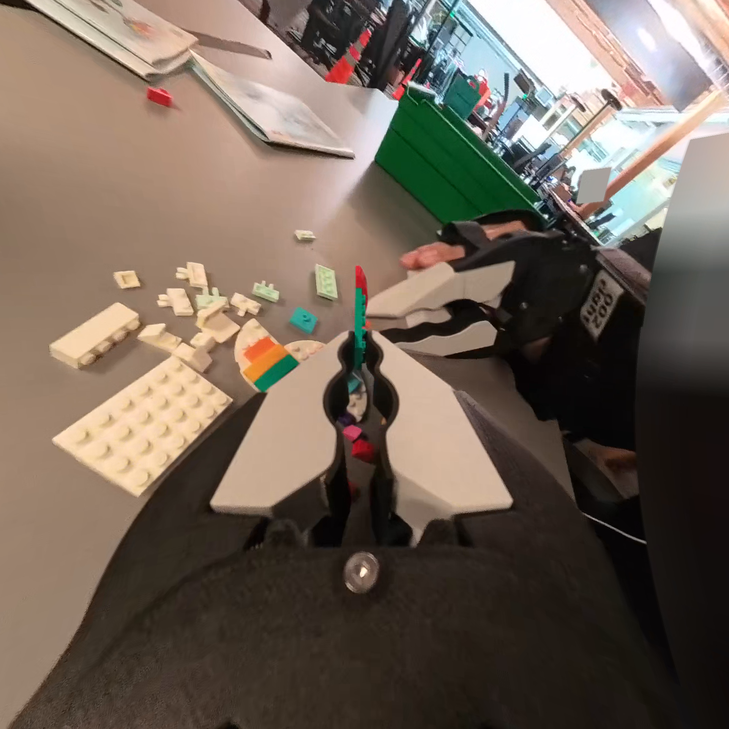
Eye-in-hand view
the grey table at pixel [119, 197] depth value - 0.2 m
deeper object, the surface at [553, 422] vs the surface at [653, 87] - The surface at [653, 87]
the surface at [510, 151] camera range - 3.9 m
